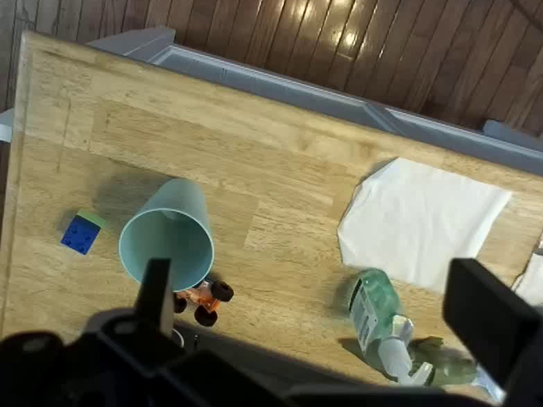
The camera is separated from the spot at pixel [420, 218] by 61.6cm.
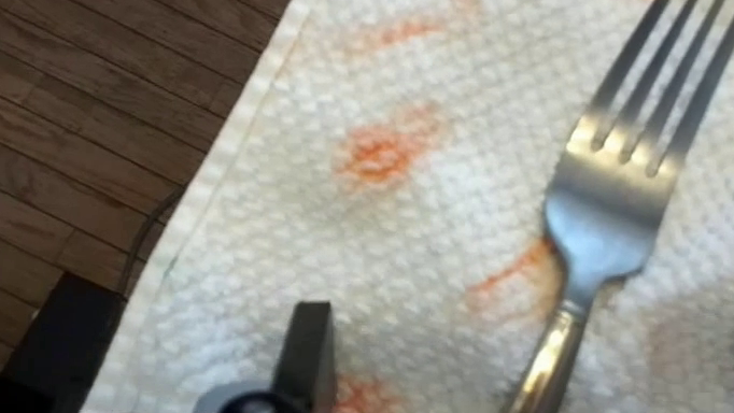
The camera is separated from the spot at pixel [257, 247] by 17.2cm.
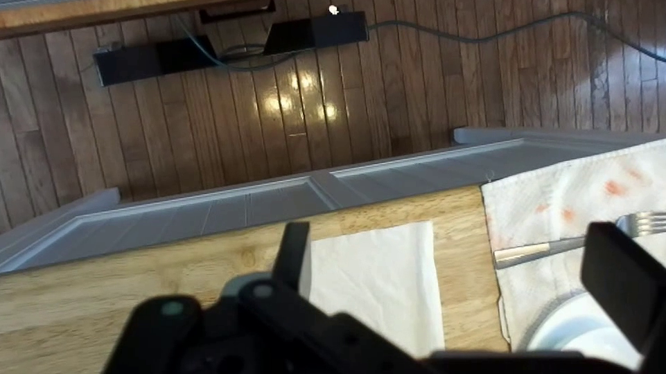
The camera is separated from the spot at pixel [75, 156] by 129.9cm.
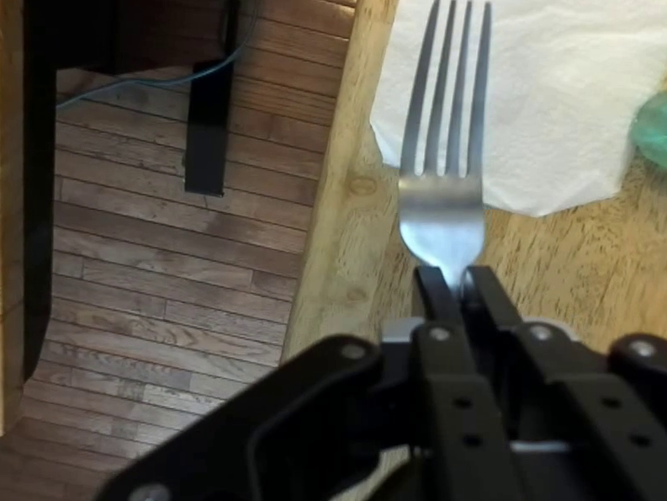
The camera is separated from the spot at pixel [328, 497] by 11.6cm.
